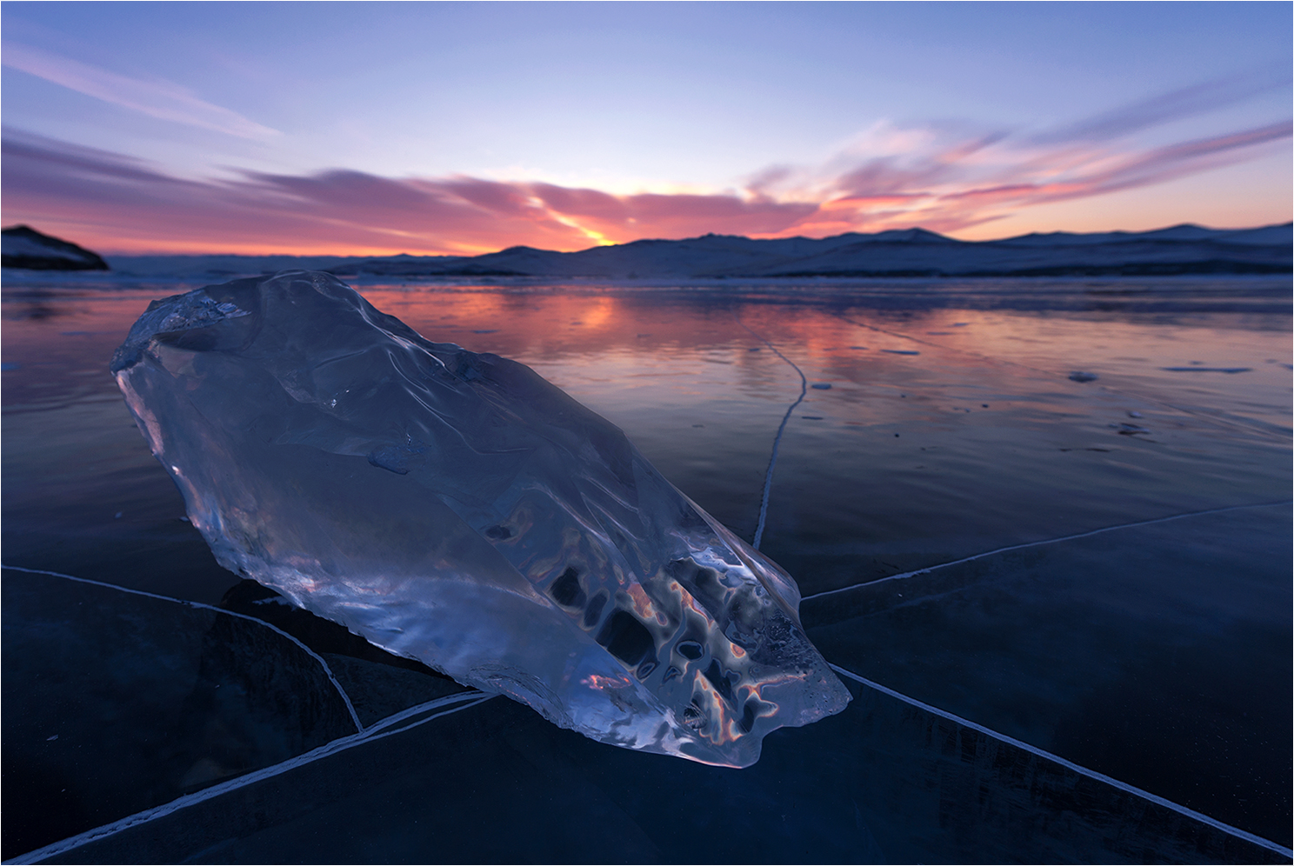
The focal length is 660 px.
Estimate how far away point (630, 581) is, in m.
0.513
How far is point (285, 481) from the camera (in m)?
0.558
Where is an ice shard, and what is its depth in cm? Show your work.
Position in the image: (464, 519)
Edges: (134, 333), (822, 716)
Apparent size = √((822 - 134)² + (716 - 333)²) = 787 px
True size ≈ 65.0 cm
Depth = focal length · true size / apparent size = 660 · 65.0 / 787 = 54.5 cm
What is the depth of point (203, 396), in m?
0.608
